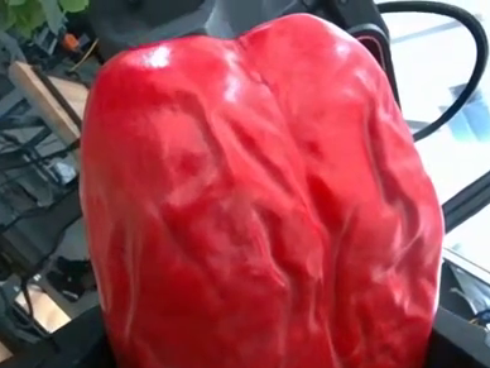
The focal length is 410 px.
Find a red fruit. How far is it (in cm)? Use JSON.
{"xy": [262, 206], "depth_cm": 6.7}
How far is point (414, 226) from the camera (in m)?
0.07
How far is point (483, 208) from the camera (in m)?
0.62
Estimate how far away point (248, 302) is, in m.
0.07
